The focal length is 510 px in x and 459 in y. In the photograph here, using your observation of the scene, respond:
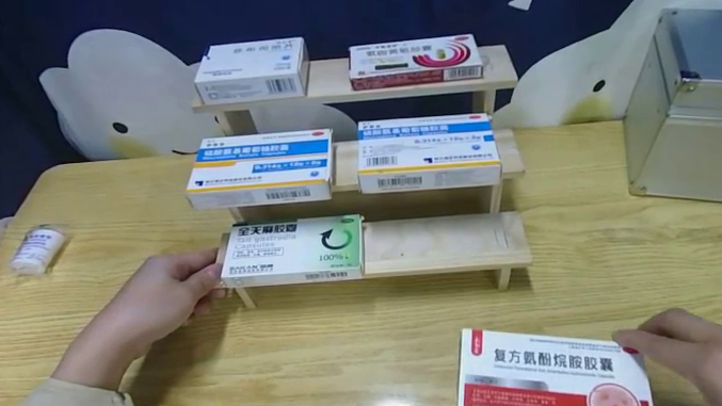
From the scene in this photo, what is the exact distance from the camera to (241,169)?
1.505 ft

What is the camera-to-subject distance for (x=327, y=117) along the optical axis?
665 mm

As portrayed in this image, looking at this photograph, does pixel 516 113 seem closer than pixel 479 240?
No

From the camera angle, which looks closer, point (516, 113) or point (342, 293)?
point (342, 293)

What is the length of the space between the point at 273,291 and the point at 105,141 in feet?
1.169

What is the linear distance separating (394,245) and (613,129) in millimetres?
364

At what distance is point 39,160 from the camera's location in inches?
27.48

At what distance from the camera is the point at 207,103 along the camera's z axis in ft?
1.561

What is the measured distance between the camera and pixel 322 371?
0.449 metres

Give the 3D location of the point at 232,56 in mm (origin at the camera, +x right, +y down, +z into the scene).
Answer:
(-117, -147, 481)

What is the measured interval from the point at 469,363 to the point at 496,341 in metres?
0.027

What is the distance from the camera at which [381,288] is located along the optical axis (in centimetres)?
50.5

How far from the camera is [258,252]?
469mm

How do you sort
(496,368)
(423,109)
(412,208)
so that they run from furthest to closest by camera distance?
(423,109) > (412,208) > (496,368)

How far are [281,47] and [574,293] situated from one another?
1.235 ft

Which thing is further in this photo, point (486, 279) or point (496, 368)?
point (486, 279)

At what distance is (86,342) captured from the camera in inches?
14.92

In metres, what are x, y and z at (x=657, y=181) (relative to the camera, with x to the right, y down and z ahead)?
(0.317, -0.026, 0.532)

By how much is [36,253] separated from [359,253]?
36.6cm

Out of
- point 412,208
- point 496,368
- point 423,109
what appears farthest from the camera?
point 423,109

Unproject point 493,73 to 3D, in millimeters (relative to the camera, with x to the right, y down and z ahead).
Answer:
(119, -129, 462)

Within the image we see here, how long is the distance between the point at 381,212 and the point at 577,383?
0.305 m

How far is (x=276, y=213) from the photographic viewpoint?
0.613 metres
